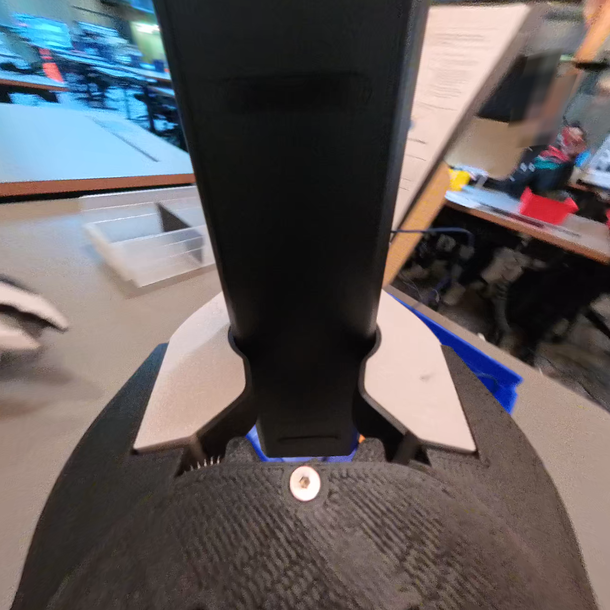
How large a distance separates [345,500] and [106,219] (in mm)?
701

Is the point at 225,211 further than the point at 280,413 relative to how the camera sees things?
No

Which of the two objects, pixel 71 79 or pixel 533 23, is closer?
pixel 533 23

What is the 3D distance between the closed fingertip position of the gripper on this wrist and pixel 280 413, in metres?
0.067

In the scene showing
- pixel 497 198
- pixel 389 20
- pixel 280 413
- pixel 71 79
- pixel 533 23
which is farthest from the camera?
pixel 71 79

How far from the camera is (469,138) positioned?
129.1 cm

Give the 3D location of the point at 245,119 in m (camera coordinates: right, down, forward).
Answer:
(-0.012, -0.039, 0.053)

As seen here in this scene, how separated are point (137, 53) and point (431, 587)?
671.7 cm

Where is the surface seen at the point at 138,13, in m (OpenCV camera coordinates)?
(-2.738, -4.808, 4.221)

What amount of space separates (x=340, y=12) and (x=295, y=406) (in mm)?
109

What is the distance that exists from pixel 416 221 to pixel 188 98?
1.343 feet

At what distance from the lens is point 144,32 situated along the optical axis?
429.0cm

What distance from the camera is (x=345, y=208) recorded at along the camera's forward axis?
64 millimetres

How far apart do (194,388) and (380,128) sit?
3.17 inches

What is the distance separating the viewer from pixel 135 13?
419.1cm

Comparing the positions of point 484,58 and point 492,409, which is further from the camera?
point 484,58

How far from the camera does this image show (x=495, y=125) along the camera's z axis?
1188 mm

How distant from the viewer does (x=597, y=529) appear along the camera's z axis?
0.973ft

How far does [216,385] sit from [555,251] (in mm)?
1726

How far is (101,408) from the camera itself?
12.19 inches

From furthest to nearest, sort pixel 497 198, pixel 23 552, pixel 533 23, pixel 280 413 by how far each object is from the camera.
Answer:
pixel 497 198, pixel 533 23, pixel 23 552, pixel 280 413

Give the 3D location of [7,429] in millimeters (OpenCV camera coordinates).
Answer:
(-324, 135, 279)

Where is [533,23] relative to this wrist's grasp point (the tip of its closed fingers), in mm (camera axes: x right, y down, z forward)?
(312, -378, 205)

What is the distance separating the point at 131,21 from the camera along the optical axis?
4181mm

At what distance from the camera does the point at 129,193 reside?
1.839 feet

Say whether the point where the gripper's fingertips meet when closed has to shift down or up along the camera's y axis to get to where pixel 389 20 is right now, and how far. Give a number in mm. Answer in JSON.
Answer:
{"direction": "up", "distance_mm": 43}

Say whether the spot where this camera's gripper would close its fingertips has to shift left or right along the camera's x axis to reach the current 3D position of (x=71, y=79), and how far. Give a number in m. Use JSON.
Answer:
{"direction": "left", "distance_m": 3.407}
